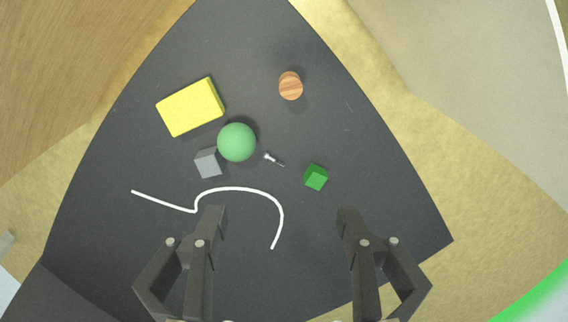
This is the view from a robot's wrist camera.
1. What's the camera's distance to the block at pixel (315, 176)?
(A) 20.1cm
(B) 10.0cm
(C) 40.7cm
C
2. From where this photo was taken, how far away is the cylinder at pixel (290, 85)?
(A) 62.1cm
(B) 32.3cm
B
3. What's the extra depth of the point at (507, 111) beyond the sponge at pixel (191, 106)?
(A) 7.7cm
(B) 12.7cm
A
4. what is distance of the ball at pixel (236, 141) to the camera
(A) 11.4cm
(B) 34.8cm
(C) 6.6cm
(D) 20.0cm
B
5. Which sits further from the lens, the point at (19, 204) or the cube at pixel (209, 162)?
(A) the point at (19, 204)
(B) the cube at pixel (209, 162)
A
6. I'd like to know the distance between the point at (392, 138) and the bolt at pixel (272, 159).
(A) 8.0cm
(B) 12.6cm
(C) 19.8cm
(D) 31.0cm
C
7. What distance is the bolt at pixel (272, 159) from the camera at?
(A) 25.6cm
(B) 107.3cm
(C) 66.6cm
(D) 41.3cm
D
